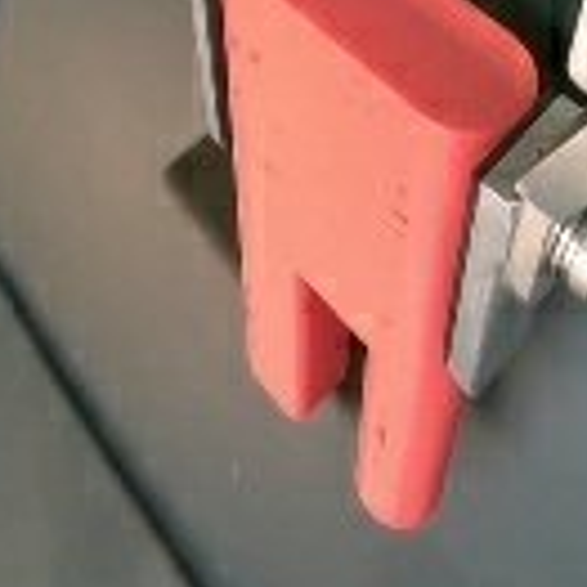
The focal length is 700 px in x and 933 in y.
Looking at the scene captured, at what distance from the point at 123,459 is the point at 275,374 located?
18.1 centimetres

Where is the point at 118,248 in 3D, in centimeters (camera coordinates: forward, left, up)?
(33.4, 8.2, 1.5)

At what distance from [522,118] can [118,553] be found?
0.871 ft

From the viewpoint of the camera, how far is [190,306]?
1.023ft

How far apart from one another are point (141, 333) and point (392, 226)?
0.745ft

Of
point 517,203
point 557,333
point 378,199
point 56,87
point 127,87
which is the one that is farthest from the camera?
point 56,87

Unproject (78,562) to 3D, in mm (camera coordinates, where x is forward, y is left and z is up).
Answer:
(319, 98, -93)

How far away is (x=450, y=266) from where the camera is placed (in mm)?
121

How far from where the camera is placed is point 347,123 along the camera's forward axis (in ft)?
0.40

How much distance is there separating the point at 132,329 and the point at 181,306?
33 millimetres

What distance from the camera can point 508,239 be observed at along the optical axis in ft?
0.34

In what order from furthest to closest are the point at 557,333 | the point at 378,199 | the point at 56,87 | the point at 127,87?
the point at 56,87 → the point at 127,87 → the point at 557,333 → the point at 378,199

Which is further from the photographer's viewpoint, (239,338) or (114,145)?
(114,145)

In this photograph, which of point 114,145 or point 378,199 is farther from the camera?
point 114,145

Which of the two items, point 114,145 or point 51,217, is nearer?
point 114,145

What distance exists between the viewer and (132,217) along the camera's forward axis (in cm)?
32.8

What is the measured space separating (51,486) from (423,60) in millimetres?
277

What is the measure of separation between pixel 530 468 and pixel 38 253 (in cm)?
25.9

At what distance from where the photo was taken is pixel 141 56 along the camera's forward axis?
0.32m

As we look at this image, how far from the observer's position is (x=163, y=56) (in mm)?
310

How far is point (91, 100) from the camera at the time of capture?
1.105 ft

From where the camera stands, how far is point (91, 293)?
1.140 feet

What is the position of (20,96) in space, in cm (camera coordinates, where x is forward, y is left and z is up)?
(36.6, 13.9, 7.5)
